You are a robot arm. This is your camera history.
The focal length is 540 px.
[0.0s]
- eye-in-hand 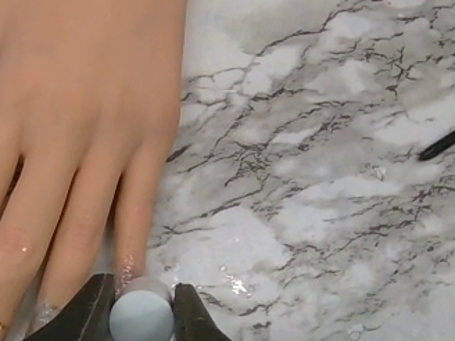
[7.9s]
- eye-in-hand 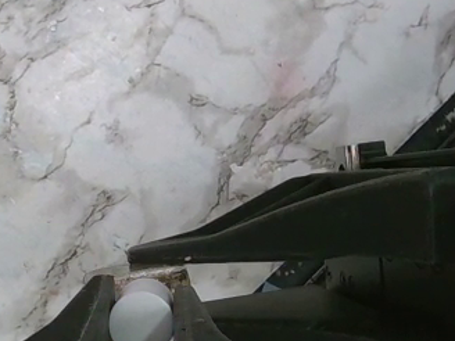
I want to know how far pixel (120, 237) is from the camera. 33.5 centimeters.
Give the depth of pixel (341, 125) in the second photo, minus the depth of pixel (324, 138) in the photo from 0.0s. 17.2 centimeters.
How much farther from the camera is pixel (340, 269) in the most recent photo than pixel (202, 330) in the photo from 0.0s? 10.6 centimeters.
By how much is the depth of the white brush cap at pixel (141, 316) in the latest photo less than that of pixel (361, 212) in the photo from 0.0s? 10.8 centimeters.
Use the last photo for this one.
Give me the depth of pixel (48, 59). 33.0 centimeters.
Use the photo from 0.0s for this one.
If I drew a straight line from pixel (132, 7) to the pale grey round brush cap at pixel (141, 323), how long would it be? 11.9 centimeters.
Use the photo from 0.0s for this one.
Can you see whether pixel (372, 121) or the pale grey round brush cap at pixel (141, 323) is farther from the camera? Pixel (372, 121).
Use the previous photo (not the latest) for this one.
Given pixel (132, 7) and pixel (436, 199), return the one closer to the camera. Pixel (132, 7).
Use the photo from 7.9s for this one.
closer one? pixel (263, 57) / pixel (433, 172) Pixel (433, 172).
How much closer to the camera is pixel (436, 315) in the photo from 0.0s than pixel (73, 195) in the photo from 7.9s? 10.5 centimeters.
